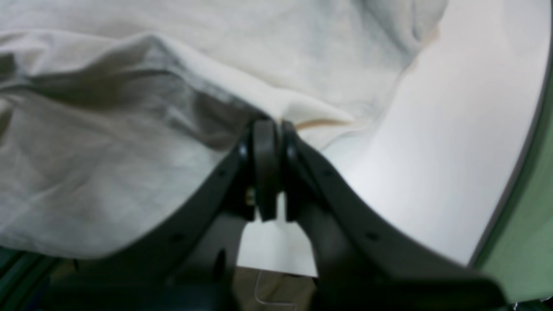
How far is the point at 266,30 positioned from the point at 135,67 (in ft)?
0.240

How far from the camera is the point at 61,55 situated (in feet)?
0.359

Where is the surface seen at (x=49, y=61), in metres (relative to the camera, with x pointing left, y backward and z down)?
(0.106, -0.109, -0.044)

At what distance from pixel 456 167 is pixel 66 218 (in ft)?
0.893

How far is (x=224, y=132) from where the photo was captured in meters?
0.132

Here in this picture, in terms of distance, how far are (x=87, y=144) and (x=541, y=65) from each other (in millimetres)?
332

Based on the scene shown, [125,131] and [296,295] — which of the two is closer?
[125,131]

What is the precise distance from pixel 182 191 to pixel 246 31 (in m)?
0.100

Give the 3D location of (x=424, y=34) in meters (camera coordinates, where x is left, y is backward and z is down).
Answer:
(-0.097, -0.156, -0.081)

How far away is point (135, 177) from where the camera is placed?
0.137 meters

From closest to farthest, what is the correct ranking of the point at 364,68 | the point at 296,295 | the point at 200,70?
the point at 200,70, the point at 364,68, the point at 296,295

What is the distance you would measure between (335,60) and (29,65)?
0.159 metres

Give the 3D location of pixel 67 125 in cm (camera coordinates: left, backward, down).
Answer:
(11.0, -12.3, -1.6)

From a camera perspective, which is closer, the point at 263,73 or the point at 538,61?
the point at 263,73

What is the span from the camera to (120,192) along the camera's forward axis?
0.450 feet

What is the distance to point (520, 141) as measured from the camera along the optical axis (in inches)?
7.93

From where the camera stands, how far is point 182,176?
139 mm

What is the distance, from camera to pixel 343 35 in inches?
5.74

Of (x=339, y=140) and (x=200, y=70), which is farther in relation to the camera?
(x=339, y=140)

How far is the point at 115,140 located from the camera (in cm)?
12.9

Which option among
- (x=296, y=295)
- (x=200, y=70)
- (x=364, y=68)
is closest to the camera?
(x=200, y=70)

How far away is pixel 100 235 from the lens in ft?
0.458

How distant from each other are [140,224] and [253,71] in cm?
11.5
